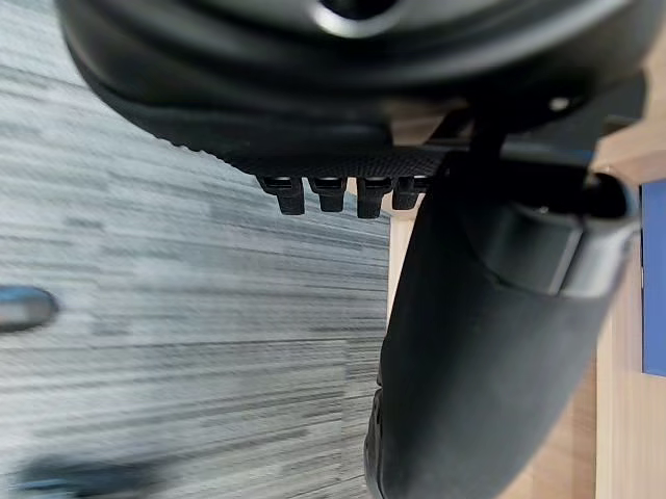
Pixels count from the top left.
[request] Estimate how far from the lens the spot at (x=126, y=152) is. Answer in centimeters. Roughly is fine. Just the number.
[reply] 52
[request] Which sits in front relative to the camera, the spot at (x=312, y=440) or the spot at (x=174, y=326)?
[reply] spot at (x=174, y=326)
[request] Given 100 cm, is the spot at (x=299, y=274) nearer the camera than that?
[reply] Yep
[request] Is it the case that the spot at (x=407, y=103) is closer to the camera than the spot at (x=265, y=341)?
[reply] Yep
